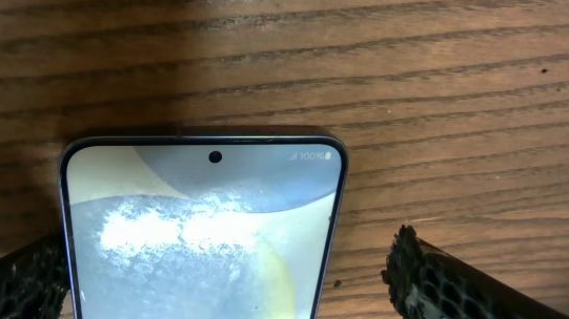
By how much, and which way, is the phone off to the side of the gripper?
8mm to the left
